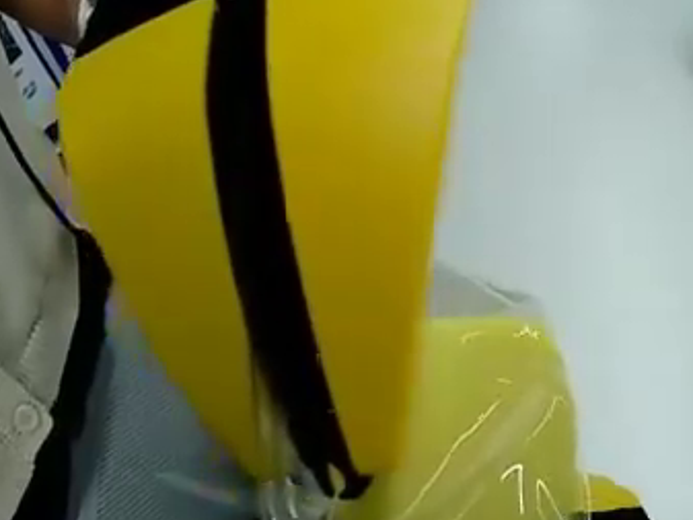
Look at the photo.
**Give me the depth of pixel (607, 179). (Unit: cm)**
about 39.8 centimeters

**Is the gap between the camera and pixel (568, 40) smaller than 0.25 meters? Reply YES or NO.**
NO

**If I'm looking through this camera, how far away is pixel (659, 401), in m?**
about 0.257 meters

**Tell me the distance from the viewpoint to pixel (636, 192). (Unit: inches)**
about 14.8 inches

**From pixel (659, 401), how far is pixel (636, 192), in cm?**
about 22.9 centimeters

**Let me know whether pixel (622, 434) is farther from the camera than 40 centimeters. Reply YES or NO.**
NO

